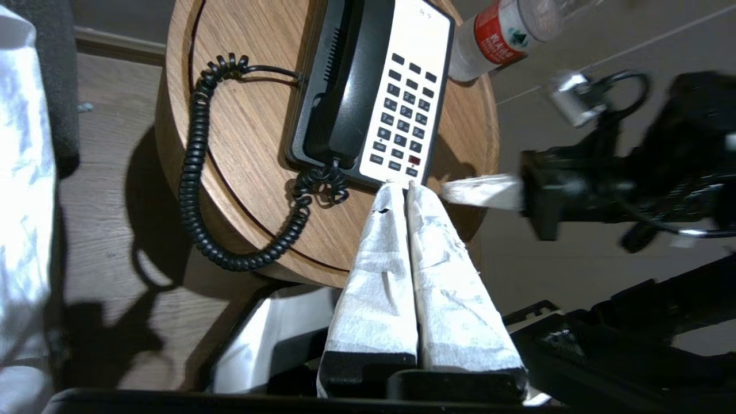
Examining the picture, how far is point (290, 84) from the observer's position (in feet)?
1.219

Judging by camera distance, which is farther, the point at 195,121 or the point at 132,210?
the point at 132,210

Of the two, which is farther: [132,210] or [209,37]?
[132,210]

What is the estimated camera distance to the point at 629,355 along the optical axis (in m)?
0.334

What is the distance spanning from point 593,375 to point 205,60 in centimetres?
41.7

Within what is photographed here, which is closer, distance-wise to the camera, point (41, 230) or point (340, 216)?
point (41, 230)

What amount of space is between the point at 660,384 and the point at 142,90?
3.427 feet

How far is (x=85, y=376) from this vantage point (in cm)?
81.6

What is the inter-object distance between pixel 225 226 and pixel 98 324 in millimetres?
730

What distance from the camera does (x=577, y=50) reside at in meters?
0.942

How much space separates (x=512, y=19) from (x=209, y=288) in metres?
0.901

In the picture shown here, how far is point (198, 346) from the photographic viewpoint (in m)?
0.954

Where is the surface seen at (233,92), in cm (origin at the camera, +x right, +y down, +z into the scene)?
(-12.6, -11.0, 33.6)

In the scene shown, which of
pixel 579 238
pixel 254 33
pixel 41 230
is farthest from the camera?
pixel 579 238

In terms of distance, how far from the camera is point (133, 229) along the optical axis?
0.861 m

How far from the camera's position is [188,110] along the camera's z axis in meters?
0.304

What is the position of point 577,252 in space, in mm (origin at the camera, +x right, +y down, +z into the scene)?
(576, 108, 1055)

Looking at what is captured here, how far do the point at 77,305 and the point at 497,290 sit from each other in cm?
117.3

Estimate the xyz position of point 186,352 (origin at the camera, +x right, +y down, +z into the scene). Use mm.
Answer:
(-471, 350, 936)

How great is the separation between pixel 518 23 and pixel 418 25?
106 millimetres

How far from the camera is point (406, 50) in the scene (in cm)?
40.9

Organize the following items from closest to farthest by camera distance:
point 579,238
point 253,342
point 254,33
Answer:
point 254,33 < point 253,342 < point 579,238

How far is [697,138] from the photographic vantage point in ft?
0.880
